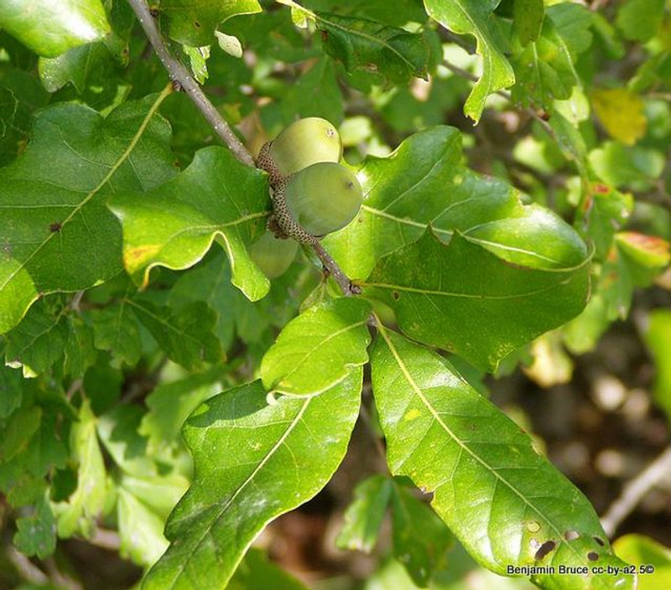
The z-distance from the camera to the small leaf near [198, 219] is 23.4 cm.
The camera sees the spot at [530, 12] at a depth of 27.1 cm.
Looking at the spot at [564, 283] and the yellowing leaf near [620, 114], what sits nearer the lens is the spot at [564, 283].
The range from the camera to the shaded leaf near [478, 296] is 24.2 cm.
